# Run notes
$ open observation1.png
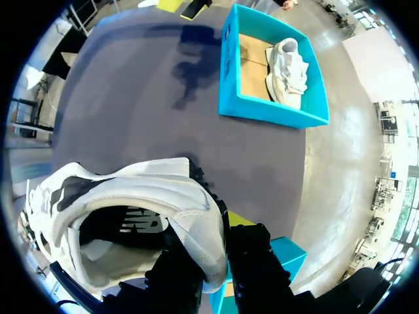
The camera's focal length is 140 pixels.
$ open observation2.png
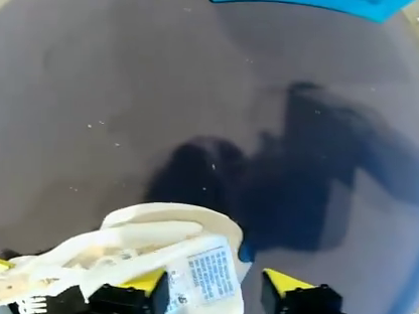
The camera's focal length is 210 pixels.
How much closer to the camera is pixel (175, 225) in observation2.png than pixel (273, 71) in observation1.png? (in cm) 21.7
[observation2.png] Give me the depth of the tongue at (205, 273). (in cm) 10.2
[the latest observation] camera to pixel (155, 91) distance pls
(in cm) 19.0
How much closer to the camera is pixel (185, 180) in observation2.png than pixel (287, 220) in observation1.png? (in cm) 26.2
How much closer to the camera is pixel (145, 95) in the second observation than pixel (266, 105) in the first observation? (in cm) 6.1
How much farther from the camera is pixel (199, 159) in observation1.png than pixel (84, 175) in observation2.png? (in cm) 18.0
